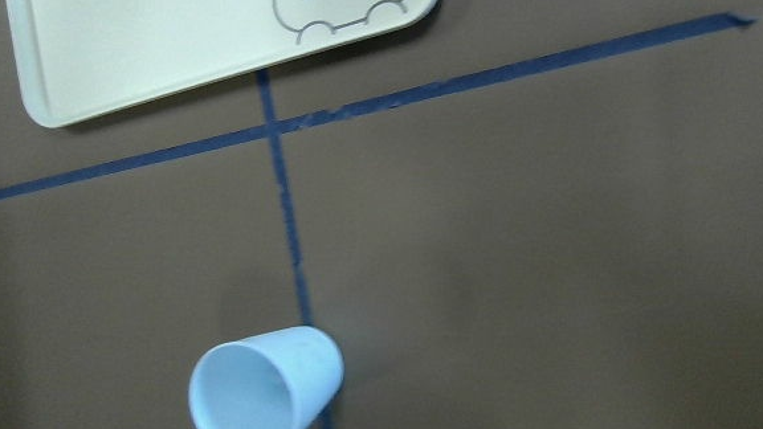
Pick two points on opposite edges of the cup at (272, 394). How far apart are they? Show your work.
True size ≈ 7.5 cm
Endpoints: (215, 347), (308, 424)
Size in pixels = √((308 - 215)² + (424 - 347)²) = 121 px
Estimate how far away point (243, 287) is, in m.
0.47
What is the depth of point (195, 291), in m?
0.48
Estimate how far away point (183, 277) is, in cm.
48.6
